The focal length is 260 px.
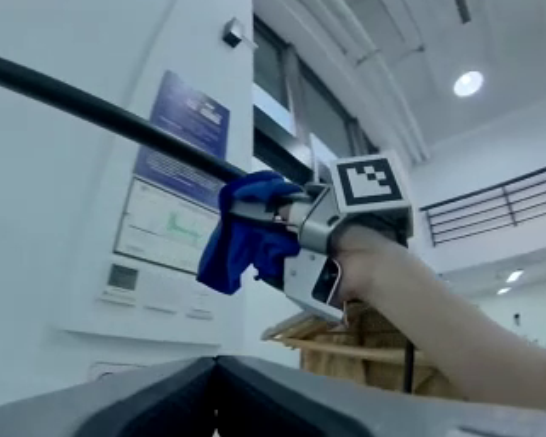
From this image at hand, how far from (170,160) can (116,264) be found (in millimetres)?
341

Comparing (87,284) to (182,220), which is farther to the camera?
(182,220)

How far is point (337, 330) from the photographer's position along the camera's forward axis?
607 millimetres

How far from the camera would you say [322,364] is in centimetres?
62.8

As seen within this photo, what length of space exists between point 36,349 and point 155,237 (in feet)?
1.22

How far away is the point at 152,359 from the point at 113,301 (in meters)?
0.18

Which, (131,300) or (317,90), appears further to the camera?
(317,90)

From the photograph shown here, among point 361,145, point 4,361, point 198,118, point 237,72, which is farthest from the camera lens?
point 361,145

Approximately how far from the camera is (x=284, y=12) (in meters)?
2.55

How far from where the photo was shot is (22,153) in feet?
1.29

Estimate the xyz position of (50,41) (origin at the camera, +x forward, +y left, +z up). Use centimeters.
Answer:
(48.5, 60.3, 53.5)

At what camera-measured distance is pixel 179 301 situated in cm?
59.2

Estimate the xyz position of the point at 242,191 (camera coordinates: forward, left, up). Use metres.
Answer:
(0.275, 0.032, 0.030)

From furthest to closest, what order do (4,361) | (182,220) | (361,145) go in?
1. (361,145)
2. (182,220)
3. (4,361)

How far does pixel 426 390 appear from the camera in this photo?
43.9cm

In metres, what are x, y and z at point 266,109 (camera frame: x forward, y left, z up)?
(2.149, 0.037, 0.937)

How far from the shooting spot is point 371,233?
0.23 meters

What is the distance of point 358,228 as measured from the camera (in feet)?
0.77

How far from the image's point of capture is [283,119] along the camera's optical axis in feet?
7.64

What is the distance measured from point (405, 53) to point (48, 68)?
4.90 m

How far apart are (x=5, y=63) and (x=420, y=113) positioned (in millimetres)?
6019

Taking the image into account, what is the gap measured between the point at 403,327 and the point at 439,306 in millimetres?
36
